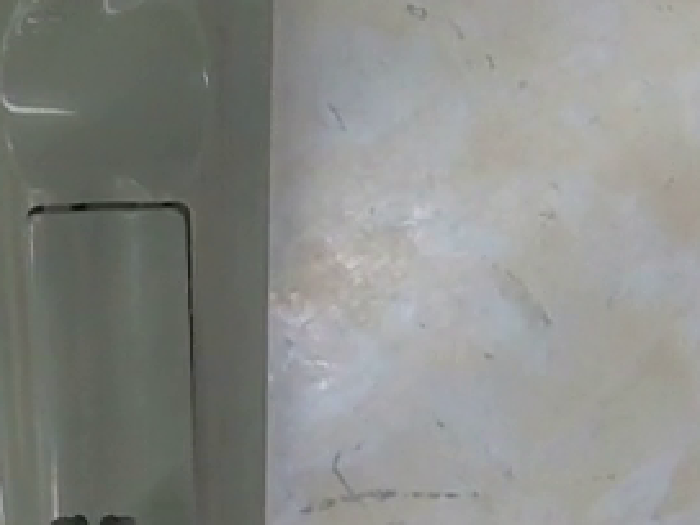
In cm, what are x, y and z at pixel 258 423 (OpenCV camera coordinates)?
(-1.5, 2.6, 18.3)

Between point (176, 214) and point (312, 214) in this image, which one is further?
point (312, 214)

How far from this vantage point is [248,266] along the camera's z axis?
0.172 m

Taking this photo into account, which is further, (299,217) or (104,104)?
(299,217)

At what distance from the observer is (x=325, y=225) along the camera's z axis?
0.191 meters

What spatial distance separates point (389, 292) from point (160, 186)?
0.167ft

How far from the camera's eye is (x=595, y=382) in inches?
8.20

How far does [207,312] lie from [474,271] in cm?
5.1

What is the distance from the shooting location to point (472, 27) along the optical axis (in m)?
0.187

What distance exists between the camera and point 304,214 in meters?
0.190

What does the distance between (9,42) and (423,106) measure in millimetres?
69

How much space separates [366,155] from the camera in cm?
19.0

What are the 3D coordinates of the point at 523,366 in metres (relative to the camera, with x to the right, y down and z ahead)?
(0.030, 0.019, 0.205)

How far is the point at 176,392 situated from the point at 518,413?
0.222 ft

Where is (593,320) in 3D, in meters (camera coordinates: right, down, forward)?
(0.041, 0.011, 0.205)

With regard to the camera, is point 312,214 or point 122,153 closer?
point 122,153

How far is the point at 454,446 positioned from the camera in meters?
0.207

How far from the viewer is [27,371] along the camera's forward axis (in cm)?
16.8

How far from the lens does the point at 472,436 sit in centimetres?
20.7

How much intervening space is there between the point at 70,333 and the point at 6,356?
12 mm
